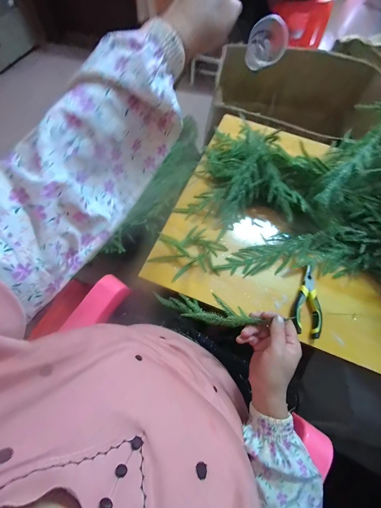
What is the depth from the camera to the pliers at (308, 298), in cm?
42.5
